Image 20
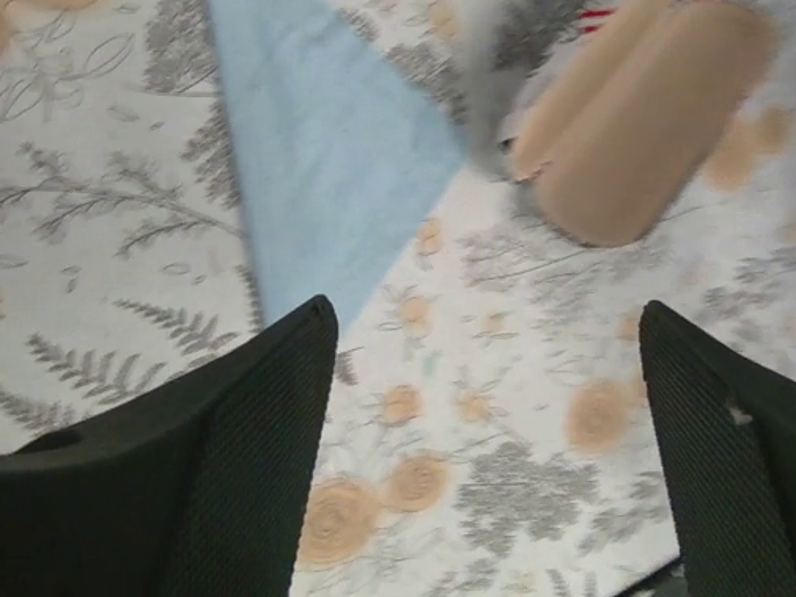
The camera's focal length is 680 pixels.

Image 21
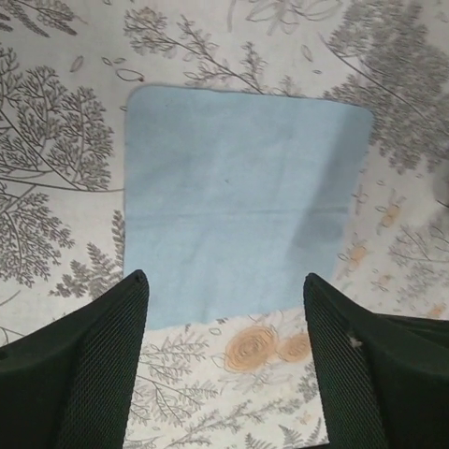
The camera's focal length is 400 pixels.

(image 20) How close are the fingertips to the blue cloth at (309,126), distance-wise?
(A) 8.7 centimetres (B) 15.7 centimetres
B
